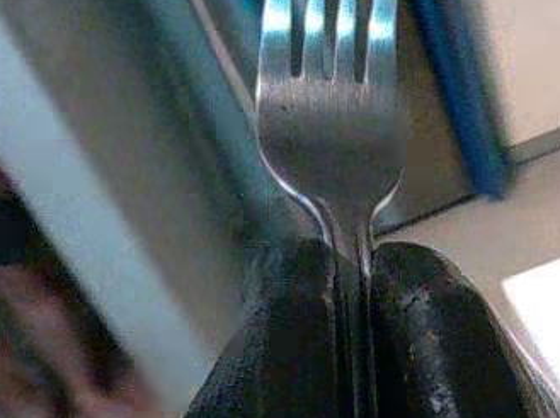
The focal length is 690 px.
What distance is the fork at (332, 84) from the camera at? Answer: 12 cm.
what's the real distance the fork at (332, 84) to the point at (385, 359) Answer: 6 cm.
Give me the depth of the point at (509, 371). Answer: 6 cm.
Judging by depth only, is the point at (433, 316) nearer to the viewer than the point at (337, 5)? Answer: Yep.
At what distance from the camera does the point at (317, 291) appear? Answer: 8 cm.
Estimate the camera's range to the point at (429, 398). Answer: 6 cm.
